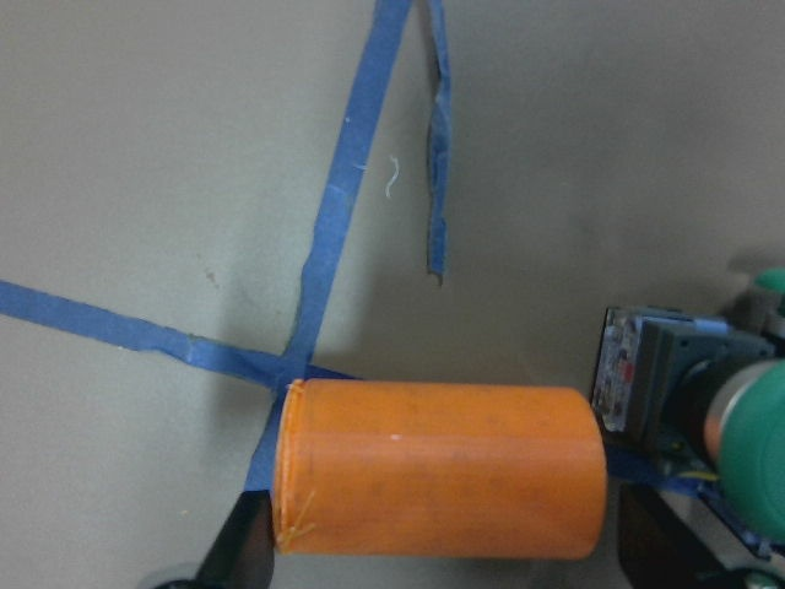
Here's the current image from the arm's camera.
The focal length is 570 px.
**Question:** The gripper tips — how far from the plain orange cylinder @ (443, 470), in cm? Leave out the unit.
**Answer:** 2.7

